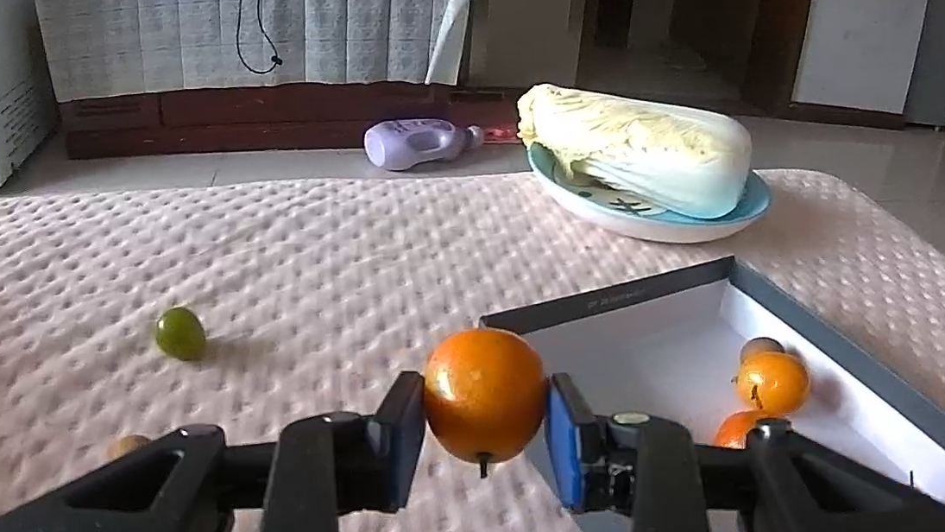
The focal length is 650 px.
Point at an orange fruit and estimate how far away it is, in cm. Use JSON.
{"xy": [485, 380], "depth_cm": 13.7}
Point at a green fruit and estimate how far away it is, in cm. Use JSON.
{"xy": [178, 329], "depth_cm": 30.7}
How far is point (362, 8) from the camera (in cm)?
159.6
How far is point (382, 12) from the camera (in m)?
1.61
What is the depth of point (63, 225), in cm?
41.6
